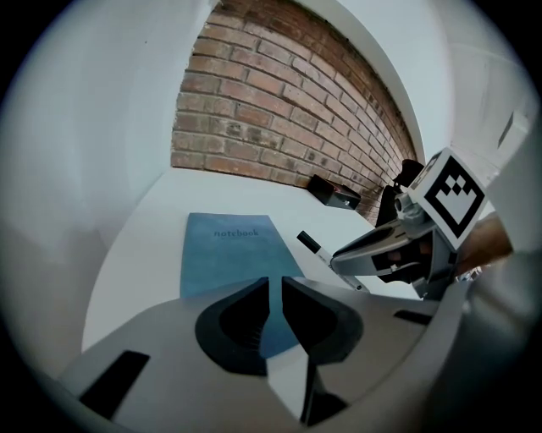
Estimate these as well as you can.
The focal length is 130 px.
further back: the blue notebook at <224, 253> or pixel <262, 196> = Pixel <262, 196>.
pixel <333, 138> z distance from camera = 18.9 inches.
pixel <305, 217> vs pixel <373, 205> nearer camera = Pixel <305, 217>.
closest to lens, pixel <242, 188> or pixel <357, 168> = Pixel <242, 188>.
3D dist the blue notebook at <224, 253> to pixel <262, 196> = 9.1 inches.
